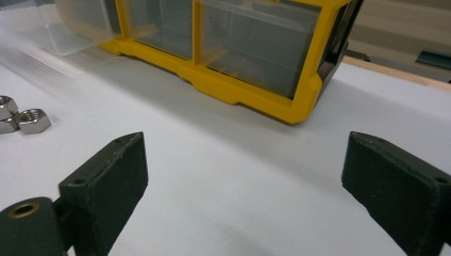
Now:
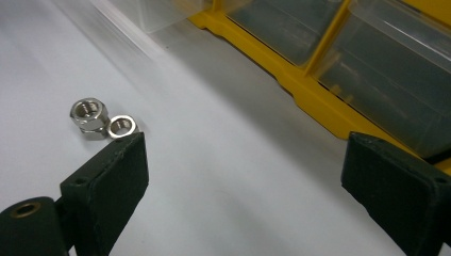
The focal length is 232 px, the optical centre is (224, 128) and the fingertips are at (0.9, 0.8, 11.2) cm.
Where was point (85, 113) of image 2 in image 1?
out of view
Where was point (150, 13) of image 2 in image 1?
[62, 40]
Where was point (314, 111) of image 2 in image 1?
[210, 89]
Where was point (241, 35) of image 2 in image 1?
[146, 49]
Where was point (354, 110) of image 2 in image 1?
[240, 80]
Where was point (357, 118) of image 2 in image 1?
[244, 85]
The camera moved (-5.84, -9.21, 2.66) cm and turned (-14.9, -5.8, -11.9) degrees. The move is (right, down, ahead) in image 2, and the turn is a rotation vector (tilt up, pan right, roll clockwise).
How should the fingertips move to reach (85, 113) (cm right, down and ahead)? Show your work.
In image 1: out of view, so can't triangulate
Estimated depth ≈ 16.8 cm
Right of the camera = (x - centre x) × depth / focal length = (85 - 224) × 16.8 / 232 = -10.1 cm
Down from the camera = (y - centre y) × depth / focal length = (113 - 128) × 16.8 / 232 = -1.1 cm
From the fingertips = (right, down, depth) - fingertips = (-10.1, -1.1, 16.8) - (0.9, 0.8, 11.2) = (-11.0, -1.9, 5.6) cm
Would the fingertips close on that exact spot? no
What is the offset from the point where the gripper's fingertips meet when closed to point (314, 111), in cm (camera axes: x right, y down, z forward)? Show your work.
In image 1: (210, 89)
Lens distortion: small
With the camera's turn undone = (210, 89) rotated by (14.9, 5.8, 11.9) degrees = (249, 23)
Shift in y = 23 - 111 = -88 px
Pixels from centre = 23 - 128 = -105 px
Depth = (focal length × move down - pixels from centre × move ahead) / shift = (232 × (-9.21) - (-105) × 2.66) / (-88) = (-2136.72 - (-279.3)) / (-88) = -1857.42 / (-88) = 21.1 cm
Right of the camera = (x - centre x) × depth / focal length = (314 - 224) × 21.1 / 232 = 8.2 cm
Down from the camera = (y - centre y) × depth / focal length = (111 - 128) × 21.1 / 232 = -1.5 cm
From the fingertips = (right, down, depth) - fingertips = (8.2, -1.5, 21.1) - (0.9, 0.8, 11.2) = (7.3, -2.3, 9.9) cm
Would the fingertips close on that exact spot? no
